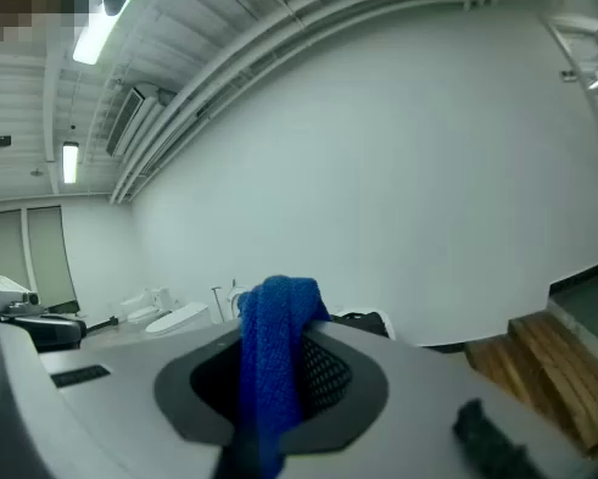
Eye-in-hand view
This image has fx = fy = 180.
Find the depth of the spot at (129,138). Use a full sentence. -> Along the camera's viewing axis, the spot at (129,138) is 1.46m out.
The spot at (212,256) is how far from the camera? Use a full sentence. -> The z-distance from the camera to the spot at (212,256) is 1.99m.
Quick one: how much further out is the spot at (190,223) than the spot at (168,89)? Use a full sentence. -> The spot at (190,223) sits deeper in the scene than the spot at (168,89), by 0.79m.
Any idea how far the spot at (190,223) is from the spot at (168,89)? Use a full sentence. -> The distance separating the spot at (190,223) and the spot at (168,89) is roughly 1.61m.
Estimate the camera's range to the spot at (146,240). Use a full sentence. -> In camera coordinates, the spot at (146,240) has a depth of 2.92m.
what is distance of the spot at (244,251) to the camera
Use a full sentence. -> From the look of it, the spot at (244,251) is 1.75m from the camera.
Are the camera and the spot at (275,198) more than 0.71m apart? (Y/N) -> Y
